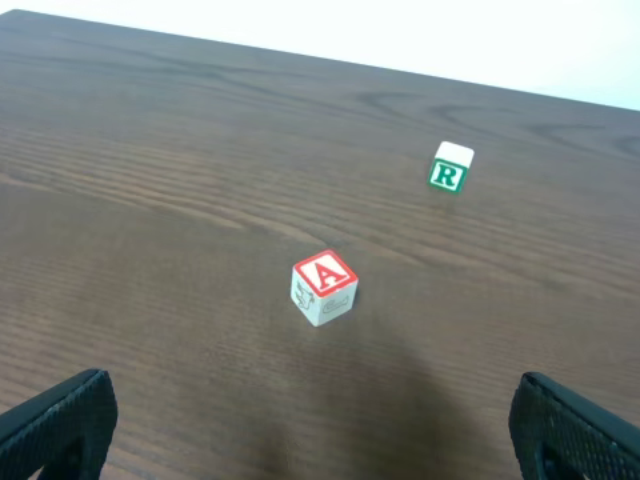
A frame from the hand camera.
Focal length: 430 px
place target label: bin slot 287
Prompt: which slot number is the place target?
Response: slot 287

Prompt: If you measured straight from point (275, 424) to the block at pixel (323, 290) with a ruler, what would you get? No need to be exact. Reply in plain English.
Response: It comes to 8 centimeters.

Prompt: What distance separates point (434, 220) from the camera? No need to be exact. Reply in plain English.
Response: Depth: 36 centimeters.

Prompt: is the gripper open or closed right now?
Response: open

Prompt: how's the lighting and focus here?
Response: bright enough, slightly soft focus

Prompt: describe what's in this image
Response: Two small letter blocks sit apart on a dark wood-grain surface, with a pair of black gripper fingers at the bottom corners.

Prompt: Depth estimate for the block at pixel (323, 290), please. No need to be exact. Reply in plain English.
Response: Its depth is about 26 centimeters.

